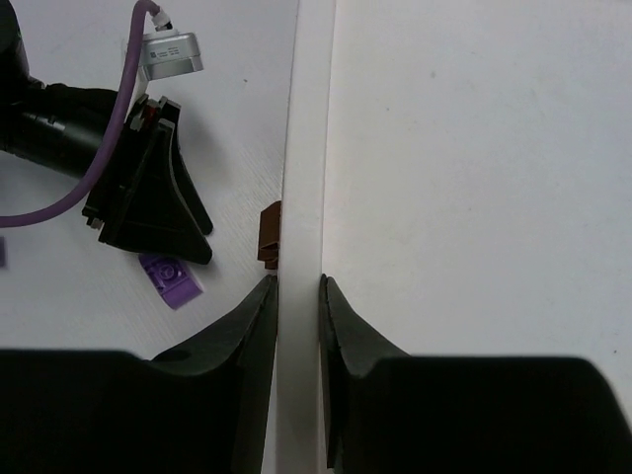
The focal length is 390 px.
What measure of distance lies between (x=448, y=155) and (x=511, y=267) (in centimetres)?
5.2

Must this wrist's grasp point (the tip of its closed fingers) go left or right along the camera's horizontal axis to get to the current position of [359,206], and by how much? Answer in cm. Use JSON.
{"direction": "right", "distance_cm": 2.3}

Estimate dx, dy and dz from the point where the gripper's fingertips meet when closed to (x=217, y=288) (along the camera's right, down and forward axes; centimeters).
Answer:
(-9.0, 2.8, 22.8)

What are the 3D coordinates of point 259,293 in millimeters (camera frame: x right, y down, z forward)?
(-18, 16, 123)

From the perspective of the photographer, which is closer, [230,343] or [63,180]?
[230,343]

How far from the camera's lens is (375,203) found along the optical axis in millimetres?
154

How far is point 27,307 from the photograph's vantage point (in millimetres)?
357

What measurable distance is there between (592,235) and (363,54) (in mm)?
124

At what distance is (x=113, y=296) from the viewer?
366 mm

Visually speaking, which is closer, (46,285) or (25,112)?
(25,112)

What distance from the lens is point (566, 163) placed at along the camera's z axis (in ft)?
0.544

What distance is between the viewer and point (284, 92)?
41.2 cm

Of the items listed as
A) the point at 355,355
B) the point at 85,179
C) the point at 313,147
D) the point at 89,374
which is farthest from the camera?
the point at 85,179

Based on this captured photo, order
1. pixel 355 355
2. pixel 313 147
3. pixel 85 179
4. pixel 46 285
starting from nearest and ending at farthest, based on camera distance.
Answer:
pixel 355 355
pixel 313 147
pixel 85 179
pixel 46 285

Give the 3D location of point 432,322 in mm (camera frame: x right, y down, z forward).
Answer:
(45, 31, 152)

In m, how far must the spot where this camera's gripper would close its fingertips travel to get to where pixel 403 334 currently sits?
0.045

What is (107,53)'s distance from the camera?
399mm

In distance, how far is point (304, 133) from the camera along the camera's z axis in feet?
0.491

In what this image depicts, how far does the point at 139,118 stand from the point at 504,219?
0.778ft

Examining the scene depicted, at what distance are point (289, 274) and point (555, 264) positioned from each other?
0.365 feet

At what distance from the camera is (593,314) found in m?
0.159

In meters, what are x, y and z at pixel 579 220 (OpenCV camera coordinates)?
(0.112, -0.009, 0.163)

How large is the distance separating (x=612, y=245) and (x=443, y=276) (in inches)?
3.04

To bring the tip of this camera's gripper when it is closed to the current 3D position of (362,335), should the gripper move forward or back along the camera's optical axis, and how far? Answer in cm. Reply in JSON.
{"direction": "back", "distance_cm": 6.0}

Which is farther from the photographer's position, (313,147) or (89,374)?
(313,147)

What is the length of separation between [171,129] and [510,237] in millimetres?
222

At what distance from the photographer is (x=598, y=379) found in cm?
3.3
